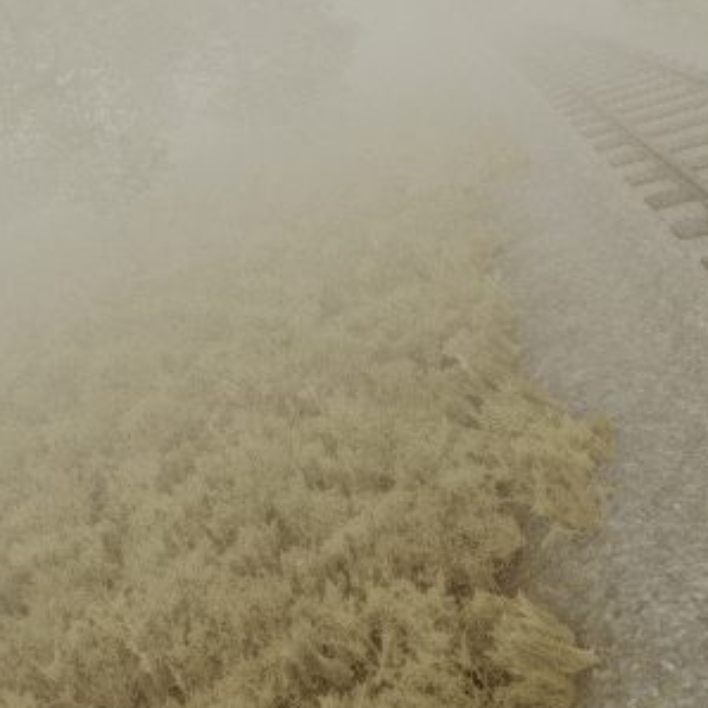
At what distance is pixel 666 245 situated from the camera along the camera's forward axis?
7.82m

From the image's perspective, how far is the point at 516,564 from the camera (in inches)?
214

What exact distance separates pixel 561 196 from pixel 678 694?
783 cm

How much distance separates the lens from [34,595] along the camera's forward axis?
6.28 meters

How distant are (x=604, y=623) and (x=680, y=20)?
70.1ft

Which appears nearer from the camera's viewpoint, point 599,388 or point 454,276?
point 599,388

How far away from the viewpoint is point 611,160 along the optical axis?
1072 cm

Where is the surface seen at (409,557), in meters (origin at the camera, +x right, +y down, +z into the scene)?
(0.33, 1.28, 5.31)

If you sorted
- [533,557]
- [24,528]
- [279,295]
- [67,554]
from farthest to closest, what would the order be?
[279,295], [24,528], [67,554], [533,557]

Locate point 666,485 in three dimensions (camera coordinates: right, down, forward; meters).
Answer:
(1.83, 0.74, 5.06)

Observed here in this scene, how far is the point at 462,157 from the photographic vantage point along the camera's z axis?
14.0m

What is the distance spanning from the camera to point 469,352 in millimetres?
7403

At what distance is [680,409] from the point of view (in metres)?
5.69

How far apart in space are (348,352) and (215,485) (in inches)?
92.4

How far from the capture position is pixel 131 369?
9929mm

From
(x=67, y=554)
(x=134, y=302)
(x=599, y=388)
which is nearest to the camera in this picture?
(x=599, y=388)

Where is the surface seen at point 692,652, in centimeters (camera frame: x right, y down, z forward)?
(152, 133, 403)

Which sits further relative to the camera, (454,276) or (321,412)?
(454,276)

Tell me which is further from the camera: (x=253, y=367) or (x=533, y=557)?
(x=253, y=367)

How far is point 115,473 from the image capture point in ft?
24.2

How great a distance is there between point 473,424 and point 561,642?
310cm

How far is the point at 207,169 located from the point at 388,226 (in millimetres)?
12745
